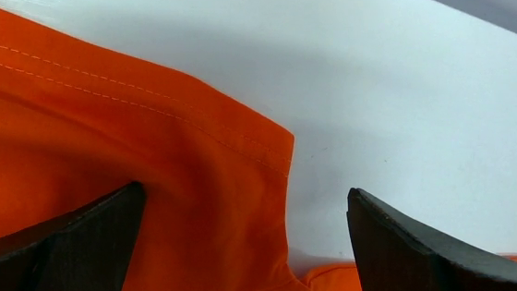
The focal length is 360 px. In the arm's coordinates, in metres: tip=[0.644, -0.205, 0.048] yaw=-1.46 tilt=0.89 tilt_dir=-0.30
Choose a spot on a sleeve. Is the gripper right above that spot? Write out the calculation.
Sleeve: at (195, 204)
Spot straight below the gripper: (231, 188)
Error right in the image ≈ -0.016 m
Error up in the image ≈ -0.007 m
Image right, in the arm's axes = (cos(yaw), sin(yaw)) = (cos(-1.46), sin(-1.46)) = (0.111, -0.994)
Image up, in the arm's axes = (-sin(yaw), cos(yaw)) = (0.994, 0.111)
Move = error right * image right + error up * image up = -0.016 * (0.111, -0.994) + (-0.007) * (0.994, 0.111) = (-0.009, 0.015) m
Goal = tip + move = (0.644, -0.205) + (-0.009, 0.015) = (0.635, -0.190) m
Length of the move = sqrt((-0.009)^2 + 0.015^2) = 0.017 m
Lined up (within 0.02 m)? 0.017 < 0.02, so yes
